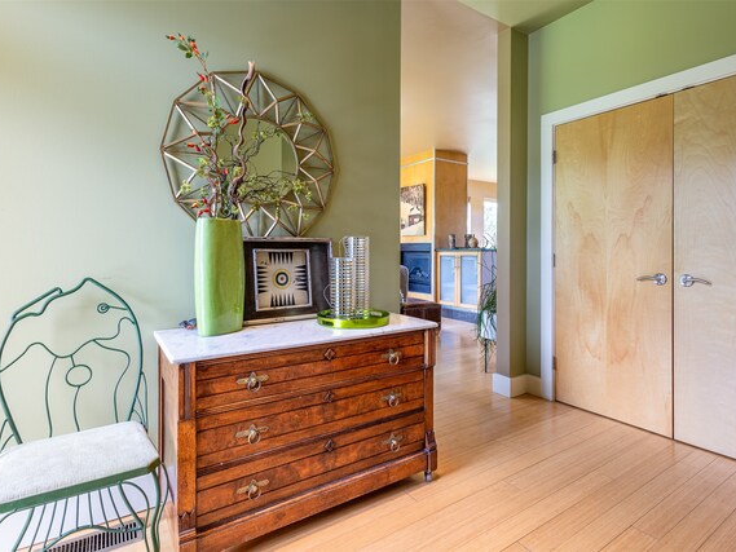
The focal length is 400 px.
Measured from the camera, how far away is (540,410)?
2.87 m

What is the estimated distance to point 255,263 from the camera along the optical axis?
74.9 inches

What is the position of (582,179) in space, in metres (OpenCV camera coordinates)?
(1.51, -0.68, 2.81)

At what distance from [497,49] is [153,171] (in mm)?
2943

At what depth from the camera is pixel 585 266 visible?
2.81 meters

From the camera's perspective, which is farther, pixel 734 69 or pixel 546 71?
pixel 546 71

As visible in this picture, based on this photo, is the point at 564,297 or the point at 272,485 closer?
the point at 272,485

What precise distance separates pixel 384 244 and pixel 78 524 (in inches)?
74.5

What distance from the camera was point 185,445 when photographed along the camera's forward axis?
1.34 meters

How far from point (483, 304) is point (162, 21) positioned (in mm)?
3160

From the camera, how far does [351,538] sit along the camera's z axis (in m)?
1.59

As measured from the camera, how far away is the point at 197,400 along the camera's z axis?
1.36 metres

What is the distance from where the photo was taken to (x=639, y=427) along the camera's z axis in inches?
101

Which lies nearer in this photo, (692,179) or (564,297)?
(692,179)

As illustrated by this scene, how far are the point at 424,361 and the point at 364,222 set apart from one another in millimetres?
878

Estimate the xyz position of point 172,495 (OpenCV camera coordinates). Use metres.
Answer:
(-0.75, 0.84, 1.55)

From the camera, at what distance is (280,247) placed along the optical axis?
1.97 metres

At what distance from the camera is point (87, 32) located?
1613mm

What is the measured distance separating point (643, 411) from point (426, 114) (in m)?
4.14

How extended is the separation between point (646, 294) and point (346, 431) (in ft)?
6.82

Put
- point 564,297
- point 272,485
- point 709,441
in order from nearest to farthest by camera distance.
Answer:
point 272,485
point 709,441
point 564,297

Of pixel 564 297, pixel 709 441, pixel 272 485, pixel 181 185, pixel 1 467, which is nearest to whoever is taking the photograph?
pixel 1 467

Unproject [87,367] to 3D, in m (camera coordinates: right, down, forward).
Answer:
(-1.13, 0.37, 1.65)
